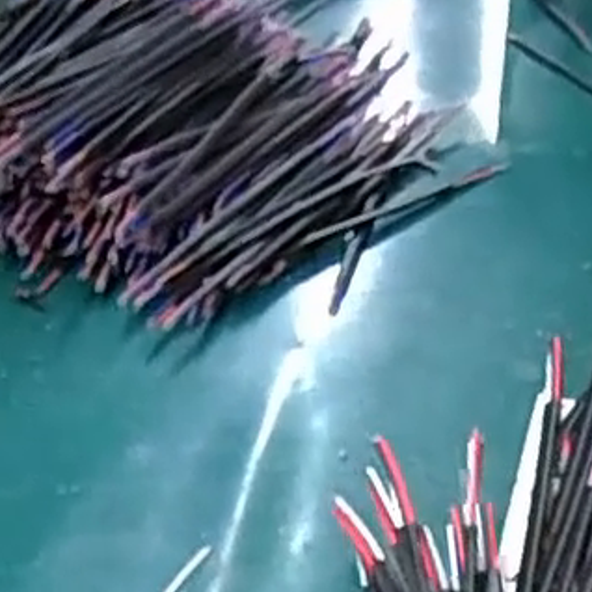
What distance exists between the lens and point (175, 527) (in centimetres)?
35.1

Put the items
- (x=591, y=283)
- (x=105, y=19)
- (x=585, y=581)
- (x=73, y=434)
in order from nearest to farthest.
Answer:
1. (x=585, y=581)
2. (x=73, y=434)
3. (x=591, y=283)
4. (x=105, y=19)

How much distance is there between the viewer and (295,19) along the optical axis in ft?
1.958

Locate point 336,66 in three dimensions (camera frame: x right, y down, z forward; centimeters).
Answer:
(1.8, -10.3, 55.4)

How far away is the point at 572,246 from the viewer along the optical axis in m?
0.473

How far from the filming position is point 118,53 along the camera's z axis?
0.484 metres

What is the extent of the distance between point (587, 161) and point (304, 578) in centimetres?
25.2

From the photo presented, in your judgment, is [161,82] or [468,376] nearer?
[468,376]

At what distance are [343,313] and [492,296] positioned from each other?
0.175 ft

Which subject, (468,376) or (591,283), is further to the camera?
(591,283)

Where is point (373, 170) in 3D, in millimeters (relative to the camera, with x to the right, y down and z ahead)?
(30, -50, 497)

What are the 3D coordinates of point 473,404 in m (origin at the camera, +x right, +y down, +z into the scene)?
(0.055, 0.033, 0.396)

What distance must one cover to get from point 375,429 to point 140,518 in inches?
3.10

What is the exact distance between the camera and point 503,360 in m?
0.413

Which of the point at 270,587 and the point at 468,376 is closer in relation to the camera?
the point at 270,587

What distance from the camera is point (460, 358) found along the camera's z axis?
41.4 centimetres

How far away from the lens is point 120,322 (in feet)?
1.401

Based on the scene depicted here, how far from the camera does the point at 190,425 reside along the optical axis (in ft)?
1.266

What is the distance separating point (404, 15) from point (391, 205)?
0.193 metres

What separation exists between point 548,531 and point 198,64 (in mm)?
244

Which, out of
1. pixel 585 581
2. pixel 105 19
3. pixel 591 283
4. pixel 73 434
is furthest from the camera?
pixel 105 19

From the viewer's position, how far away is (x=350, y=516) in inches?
12.95
